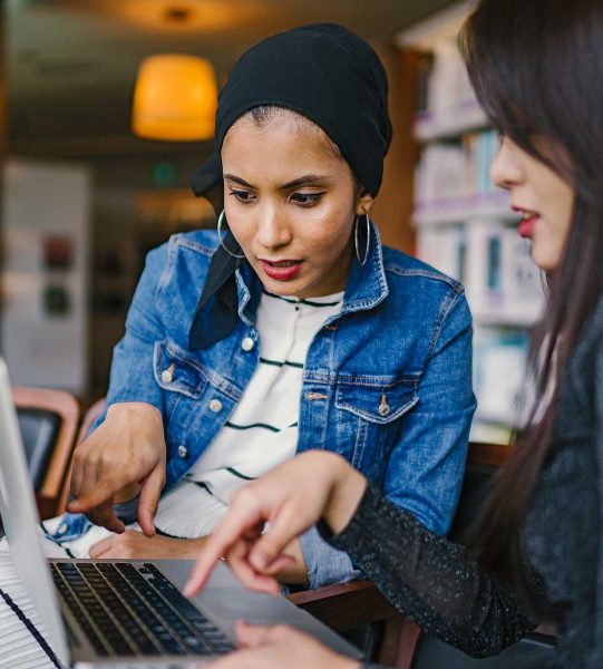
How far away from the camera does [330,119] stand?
46.1 inches

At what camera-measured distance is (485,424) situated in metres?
3.75

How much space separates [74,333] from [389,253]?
24.4 ft

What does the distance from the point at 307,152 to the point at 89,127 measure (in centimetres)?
946

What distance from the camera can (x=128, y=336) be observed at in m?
1.48

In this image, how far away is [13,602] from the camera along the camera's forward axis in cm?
102

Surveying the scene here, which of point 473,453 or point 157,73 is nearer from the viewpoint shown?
point 473,453

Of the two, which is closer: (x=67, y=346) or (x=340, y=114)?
(x=340, y=114)

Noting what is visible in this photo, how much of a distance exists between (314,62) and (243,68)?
0.10 metres

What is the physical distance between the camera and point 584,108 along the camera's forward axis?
2.63 ft

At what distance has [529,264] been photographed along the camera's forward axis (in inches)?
131

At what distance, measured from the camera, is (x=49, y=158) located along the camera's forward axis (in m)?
11.6

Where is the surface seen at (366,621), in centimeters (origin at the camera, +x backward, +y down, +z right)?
(-120, 38, 9)

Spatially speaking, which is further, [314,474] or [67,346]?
[67,346]

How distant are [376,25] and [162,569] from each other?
5.51 metres

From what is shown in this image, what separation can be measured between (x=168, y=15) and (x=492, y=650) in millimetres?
5619

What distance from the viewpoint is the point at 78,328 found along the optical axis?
27.9ft

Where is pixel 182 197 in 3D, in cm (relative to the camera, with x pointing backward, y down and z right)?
(-1123, -169, -148)

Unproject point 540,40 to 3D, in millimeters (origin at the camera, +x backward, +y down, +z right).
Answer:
(-821, -266, 216)

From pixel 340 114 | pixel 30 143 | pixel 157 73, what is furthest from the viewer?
pixel 30 143

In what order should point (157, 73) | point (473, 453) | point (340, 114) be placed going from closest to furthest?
1. point (340, 114)
2. point (473, 453)
3. point (157, 73)

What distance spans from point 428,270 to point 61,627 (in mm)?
839

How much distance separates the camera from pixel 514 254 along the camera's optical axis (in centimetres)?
348
